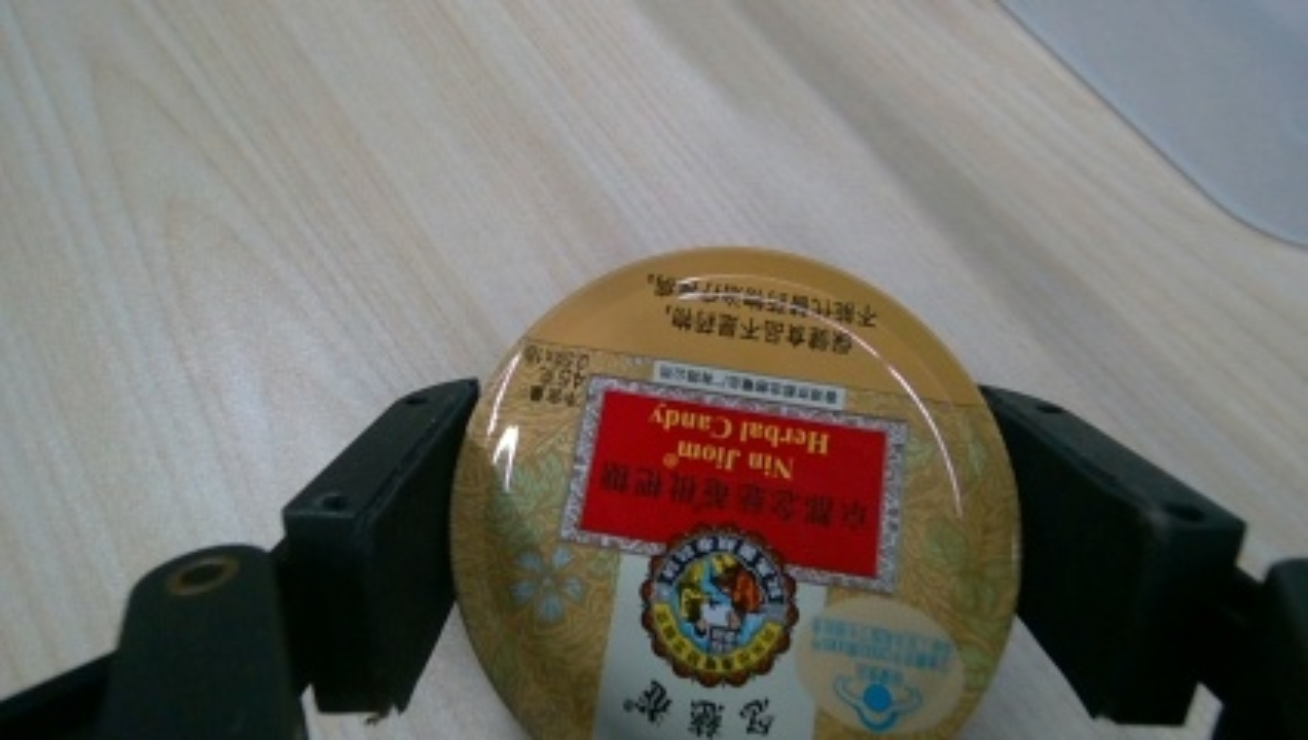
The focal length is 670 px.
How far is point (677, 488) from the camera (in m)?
0.07
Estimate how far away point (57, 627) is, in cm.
11.1
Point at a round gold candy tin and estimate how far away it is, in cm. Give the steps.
Position in the image: (732, 522)
Endpoints: (455, 493), (1013, 493)
Size in pixels = 1013 - 455 = 558 px
Physical size: about 6.3 cm
Depth = focal length * physical size / size in pixels = 670 * 6.3 / 558 = 7.6 cm
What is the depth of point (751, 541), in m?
0.07
